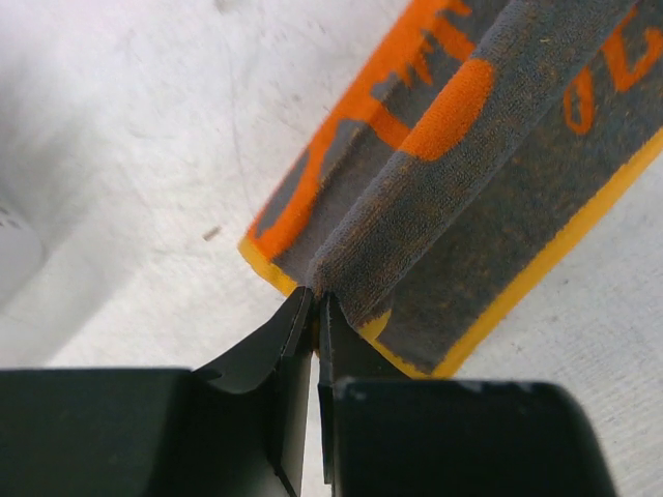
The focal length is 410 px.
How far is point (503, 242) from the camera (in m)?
0.205
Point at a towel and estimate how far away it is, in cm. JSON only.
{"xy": [498, 121], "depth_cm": 14.1}
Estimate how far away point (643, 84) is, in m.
0.189
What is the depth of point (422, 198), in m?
0.143
